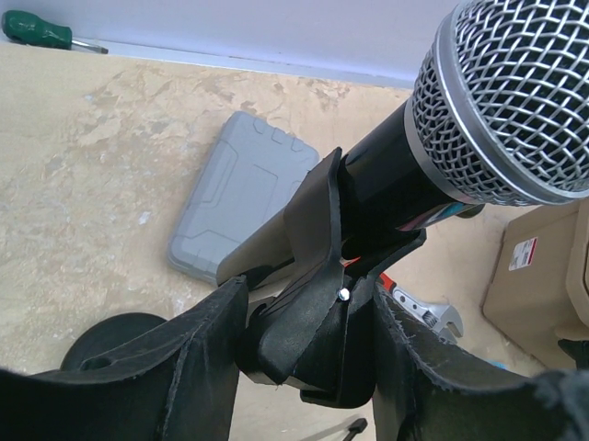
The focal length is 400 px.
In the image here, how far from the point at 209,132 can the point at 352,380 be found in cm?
43.0

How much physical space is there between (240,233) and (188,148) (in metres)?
0.137

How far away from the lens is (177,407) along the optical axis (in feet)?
0.248

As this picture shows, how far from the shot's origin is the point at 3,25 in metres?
0.439

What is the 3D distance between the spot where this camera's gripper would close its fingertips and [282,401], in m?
0.310

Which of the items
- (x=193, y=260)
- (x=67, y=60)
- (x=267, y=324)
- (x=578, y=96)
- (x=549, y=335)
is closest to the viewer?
(x=578, y=96)

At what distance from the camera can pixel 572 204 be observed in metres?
0.525

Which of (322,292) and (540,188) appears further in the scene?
(322,292)

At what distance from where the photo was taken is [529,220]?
599mm

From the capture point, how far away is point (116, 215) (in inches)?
16.40

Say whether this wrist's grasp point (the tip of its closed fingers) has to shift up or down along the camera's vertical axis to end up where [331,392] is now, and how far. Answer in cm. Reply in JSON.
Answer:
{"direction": "down", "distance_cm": 2.2}

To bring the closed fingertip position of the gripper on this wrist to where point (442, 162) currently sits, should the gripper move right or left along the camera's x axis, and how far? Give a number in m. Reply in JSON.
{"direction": "right", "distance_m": 0.031}

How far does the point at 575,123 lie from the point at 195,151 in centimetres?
44.2

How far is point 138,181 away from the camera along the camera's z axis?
0.438 metres

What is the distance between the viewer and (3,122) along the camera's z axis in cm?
40.8

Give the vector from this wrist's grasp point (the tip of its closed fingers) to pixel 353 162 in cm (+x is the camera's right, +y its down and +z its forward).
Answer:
(1.4, -4.4, -2.6)

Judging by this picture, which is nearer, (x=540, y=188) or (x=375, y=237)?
(x=540, y=188)

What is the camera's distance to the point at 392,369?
86 millimetres

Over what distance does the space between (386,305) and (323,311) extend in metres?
0.018

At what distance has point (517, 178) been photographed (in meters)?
0.082

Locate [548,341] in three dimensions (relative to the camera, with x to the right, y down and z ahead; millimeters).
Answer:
(344, 164, 501)

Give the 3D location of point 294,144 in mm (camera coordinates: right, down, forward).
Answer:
(0, -91, 477)

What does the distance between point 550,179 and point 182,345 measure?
0.087m

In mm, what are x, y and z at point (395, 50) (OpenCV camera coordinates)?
(164, -276, 631)

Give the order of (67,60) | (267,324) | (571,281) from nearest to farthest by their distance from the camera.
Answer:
(267,324) → (571,281) → (67,60)

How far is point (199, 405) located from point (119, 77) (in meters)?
0.472
